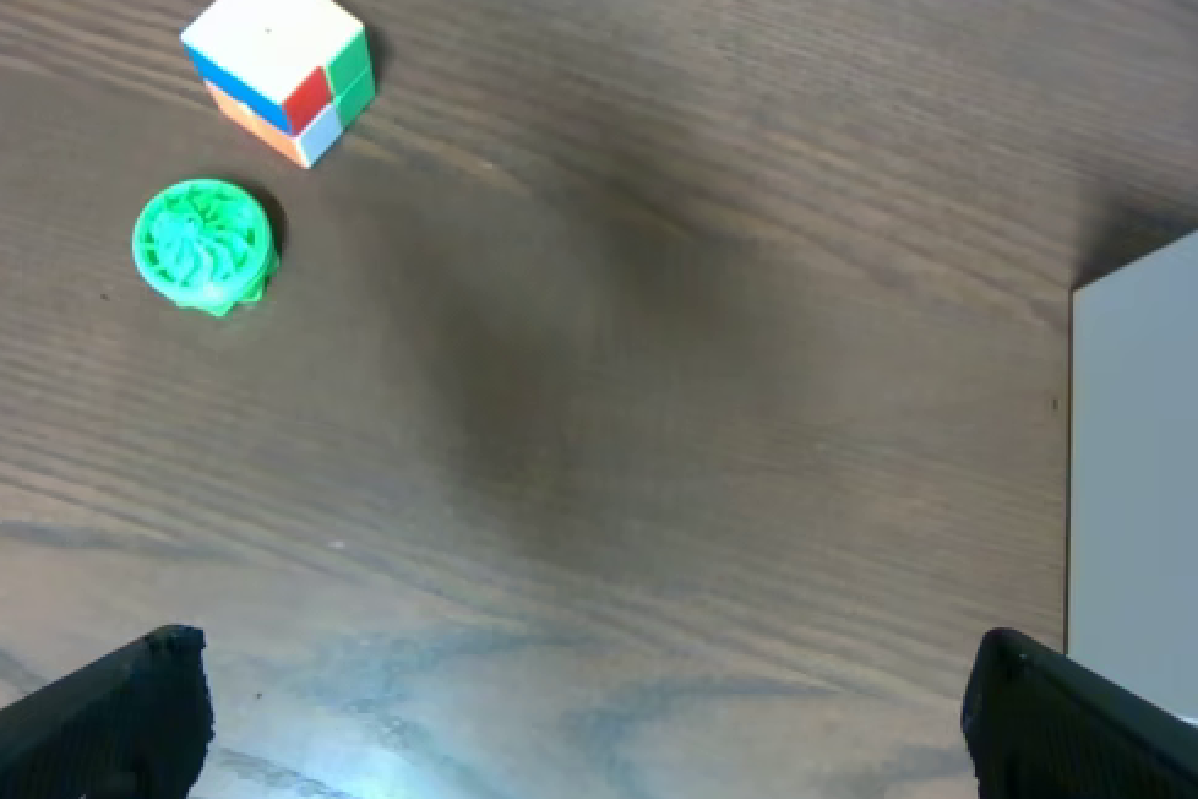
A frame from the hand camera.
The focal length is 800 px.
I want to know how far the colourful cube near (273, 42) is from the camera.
30.6 centimeters
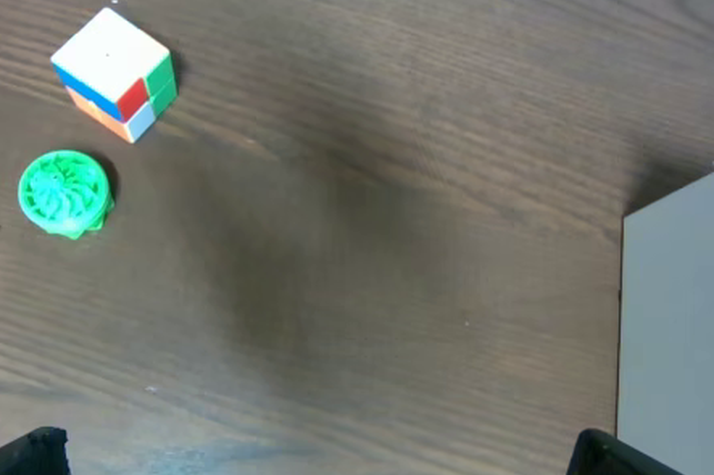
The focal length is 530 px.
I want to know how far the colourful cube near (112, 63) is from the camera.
31.1 centimeters
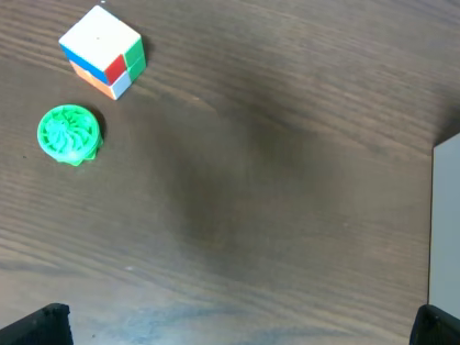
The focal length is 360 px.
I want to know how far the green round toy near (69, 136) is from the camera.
31.2 centimeters
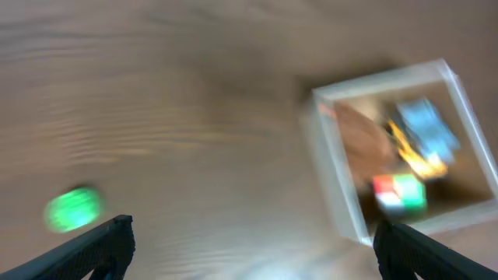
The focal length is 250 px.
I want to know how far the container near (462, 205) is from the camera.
34.0 centimeters
